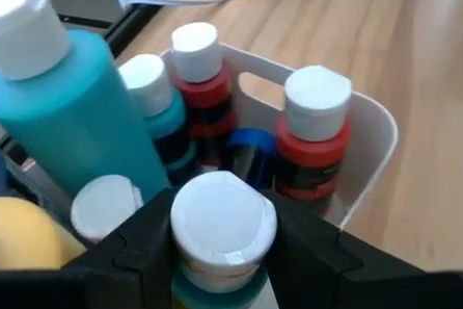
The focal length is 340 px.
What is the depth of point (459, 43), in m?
0.275
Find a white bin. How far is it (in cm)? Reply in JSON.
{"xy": [370, 149], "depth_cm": 15.9}
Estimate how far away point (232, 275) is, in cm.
8.1
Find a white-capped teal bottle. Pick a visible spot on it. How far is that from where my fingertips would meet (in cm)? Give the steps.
Where the fingertips would meet: pixel (218, 207), depth ≈ 11.0 cm
White-capped teal bottle: pixel (56, 98), depth ≈ 11.4 cm
Ahead = object depth - fingertip depth = 11.4 - 11.0 = 0.4 cm
Right of the fingertips ≈ -5.5 cm
Down from the fingertips ≈ -3.6 cm
Distance = sqrt(ahead^2 + right^2 + down^2) = sqrt(0.4^2 + (-5.5)^2 + (-3.6)^2) = 6.6 cm
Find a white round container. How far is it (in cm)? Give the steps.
Location: (222, 214)
Edges: (188, 276), (246, 184)
Size in the image = sqrt((246 - 188)^2 + (276 - 184)^2) = 109 px
Real size ≈ 2.8 cm
Depth = focal length * real size / size in the image = 340 * 2.8 / 109 = 8.7 cm
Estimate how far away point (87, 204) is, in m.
0.129
